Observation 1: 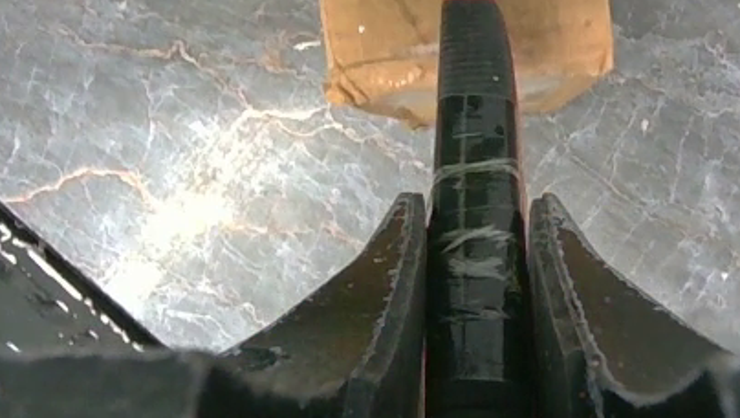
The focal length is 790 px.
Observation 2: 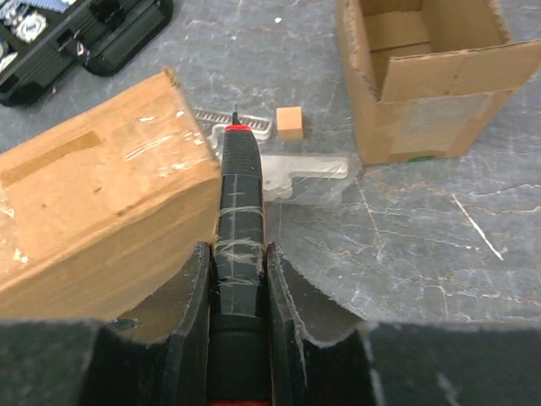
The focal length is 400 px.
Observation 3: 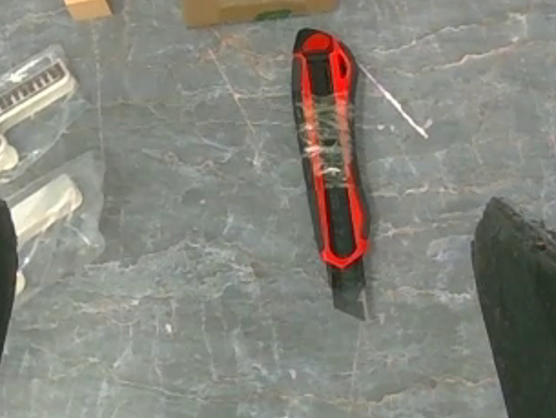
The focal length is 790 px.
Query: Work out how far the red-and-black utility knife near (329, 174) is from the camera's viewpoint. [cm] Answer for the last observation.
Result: 44.7 cm
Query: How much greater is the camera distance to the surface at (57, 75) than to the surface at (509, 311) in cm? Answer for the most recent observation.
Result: 34.3 cm
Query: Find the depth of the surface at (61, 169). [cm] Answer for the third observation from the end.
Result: 40.4 cm
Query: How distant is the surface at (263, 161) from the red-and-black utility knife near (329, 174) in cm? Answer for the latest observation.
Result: 4.4 cm
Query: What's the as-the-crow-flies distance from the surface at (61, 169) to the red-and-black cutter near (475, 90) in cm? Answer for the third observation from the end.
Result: 30.9 cm
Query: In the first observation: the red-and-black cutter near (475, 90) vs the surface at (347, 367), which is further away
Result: the red-and-black cutter near (475, 90)
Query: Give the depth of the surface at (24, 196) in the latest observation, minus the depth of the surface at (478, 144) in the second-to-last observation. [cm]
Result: 7.3 cm
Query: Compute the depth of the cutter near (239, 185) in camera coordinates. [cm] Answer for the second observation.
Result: 14.9 cm
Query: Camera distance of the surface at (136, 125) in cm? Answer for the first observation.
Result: 39.8 cm
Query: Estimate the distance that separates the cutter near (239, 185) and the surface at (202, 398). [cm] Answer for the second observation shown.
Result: 7.7 cm
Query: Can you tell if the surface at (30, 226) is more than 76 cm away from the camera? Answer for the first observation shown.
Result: nope
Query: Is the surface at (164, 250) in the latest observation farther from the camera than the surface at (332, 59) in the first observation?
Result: yep
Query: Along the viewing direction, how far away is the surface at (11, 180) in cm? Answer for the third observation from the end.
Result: 40.8 cm
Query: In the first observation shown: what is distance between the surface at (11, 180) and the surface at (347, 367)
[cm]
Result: 37.3 cm
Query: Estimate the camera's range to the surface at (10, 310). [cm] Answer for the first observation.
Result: 40.9 cm
